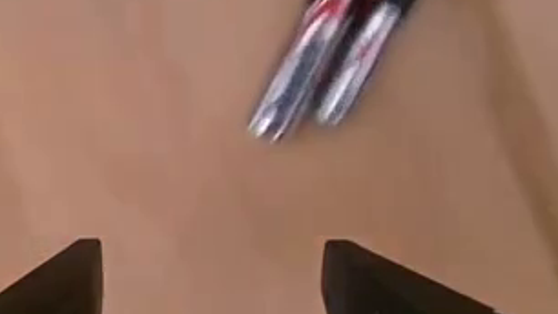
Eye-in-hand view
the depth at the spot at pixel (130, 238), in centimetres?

About 18.0 cm.

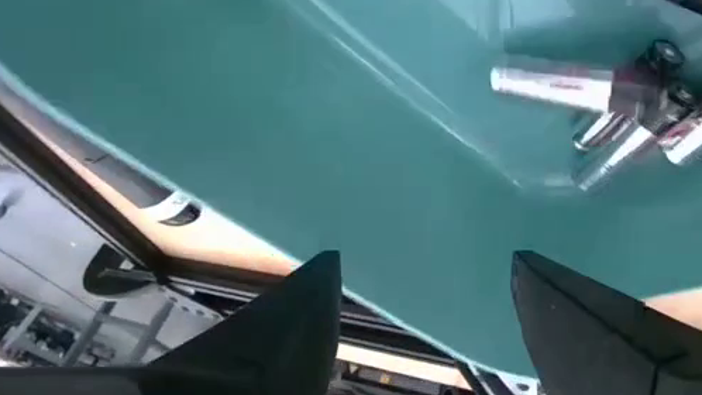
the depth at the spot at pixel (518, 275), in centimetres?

About 10.8 cm.

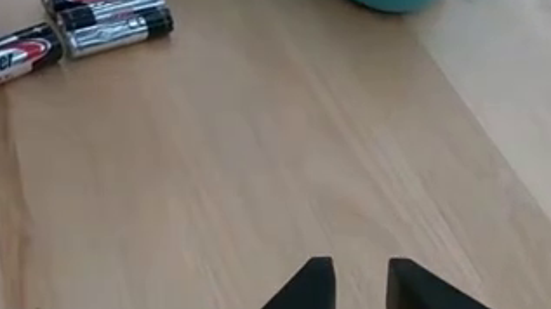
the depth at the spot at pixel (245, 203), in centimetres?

About 19.6 cm.

